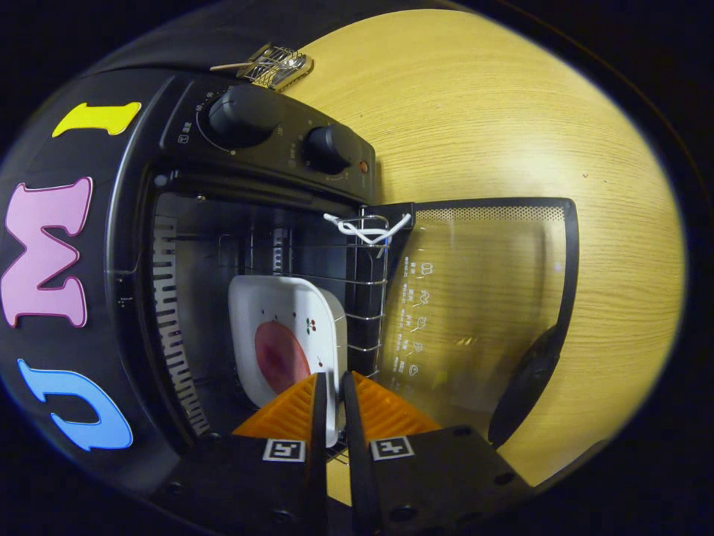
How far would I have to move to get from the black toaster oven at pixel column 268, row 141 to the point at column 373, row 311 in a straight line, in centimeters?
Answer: ~13.5 cm
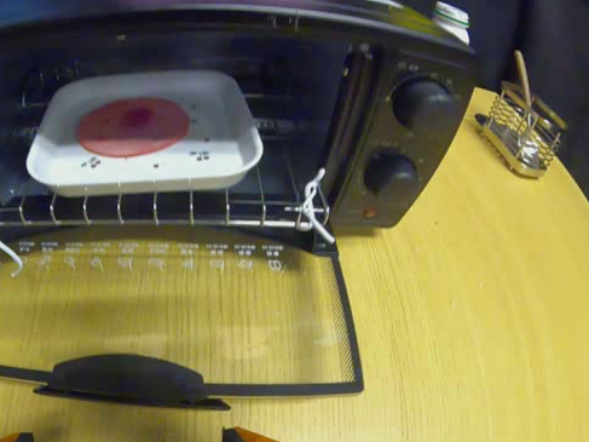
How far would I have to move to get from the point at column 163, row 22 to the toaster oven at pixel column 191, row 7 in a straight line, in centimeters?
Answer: ~1.5 cm
